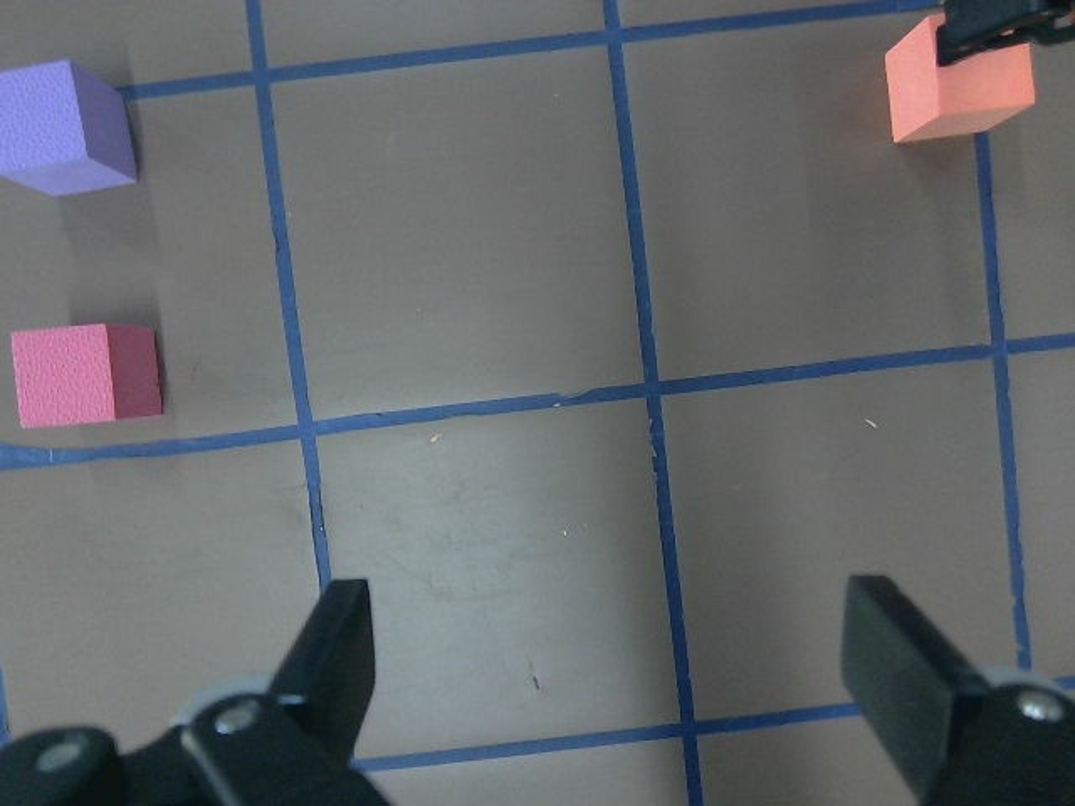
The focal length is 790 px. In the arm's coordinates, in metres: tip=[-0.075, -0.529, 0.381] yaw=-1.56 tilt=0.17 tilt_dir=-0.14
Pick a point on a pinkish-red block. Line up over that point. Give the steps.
Pinkish-red block: at (84, 373)
Spot straight below the gripper: (567, 434)
Offset right in the picture ≈ -0.297 m
Offset up in the picture ≈ 0.048 m
Picture right, in the arm's axes = (cos(yaw), sin(yaw)) = (cos(-1.56), sin(-1.56)) = (0.011, -1.000)
Picture up, in the arm's axes = (-sin(yaw), cos(yaw)) = (1.000, 0.011)
Move = offset right * picture right + offset up * picture up = -0.297 * (0.011, -1.000) + 0.048 * (1.000, 0.011) = (0.045, 0.298) m
New position = tip + move = (-0.075, -0.529) + (0.045, 0.298) = (-0.030, -0.231) m
Length of the move = sqrt(0.045^2 + 0.298^2) = 0.301 m
Lined up before the move (within 0.02 m)? 0.301 >= 0.02, so no
